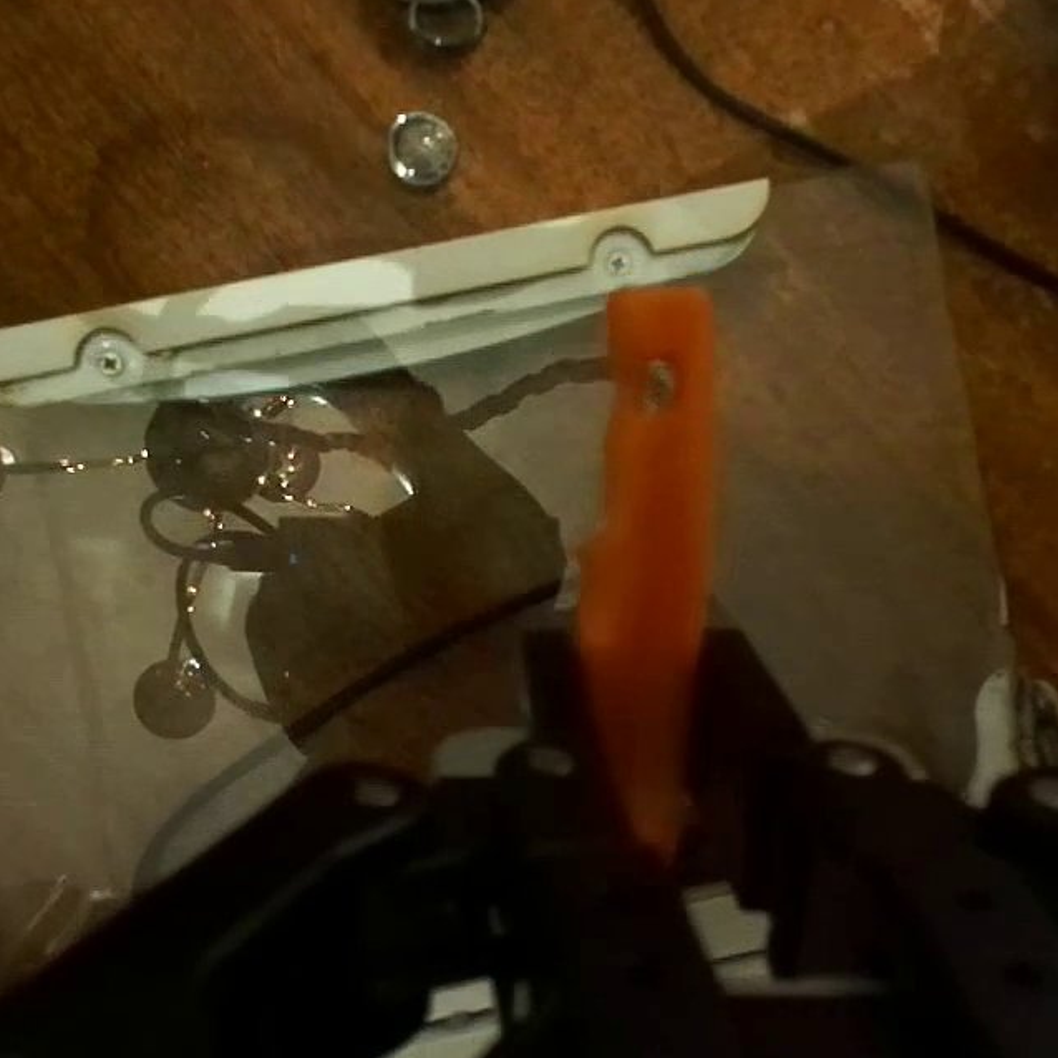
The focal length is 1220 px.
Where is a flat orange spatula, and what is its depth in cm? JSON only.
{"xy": [655, 480], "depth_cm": 14.7}
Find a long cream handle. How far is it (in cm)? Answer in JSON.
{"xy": [314, 299], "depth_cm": 27.9}
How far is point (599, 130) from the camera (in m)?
0.32
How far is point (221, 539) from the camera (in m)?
0.31
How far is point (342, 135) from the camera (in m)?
0.32
